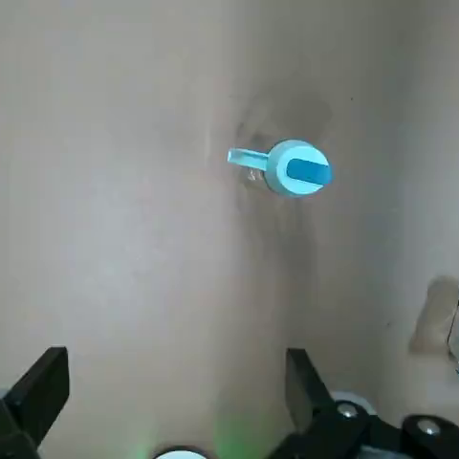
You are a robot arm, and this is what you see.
My fingers vs the bottle at (294, 170): how far apart, left to right (millimetres)? Roughly is fine. -> 107 millimetres right
How far to go forward till I'm level with the bottle at (294, 170) (millimetres)? Roughly is fine. -> 264 millimetres
Find how much the bottle at (294, 170) is above or below the end effector axis, per the wrist camera. I need it in millimetres. Roughly is fine. -> 88 millimetres up
